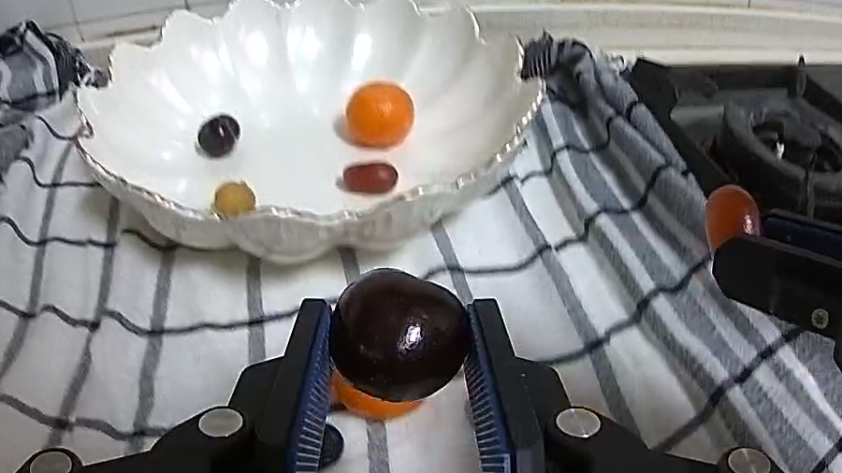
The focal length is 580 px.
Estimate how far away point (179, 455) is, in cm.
6.9
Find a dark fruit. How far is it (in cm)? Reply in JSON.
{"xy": [401, 333], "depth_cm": 10.7}
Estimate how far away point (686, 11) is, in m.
0.52
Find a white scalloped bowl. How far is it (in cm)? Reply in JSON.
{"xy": [276, 67], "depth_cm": 43.3}
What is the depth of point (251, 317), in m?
0.27
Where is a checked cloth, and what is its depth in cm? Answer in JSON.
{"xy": [32, 316], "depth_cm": 25.6}
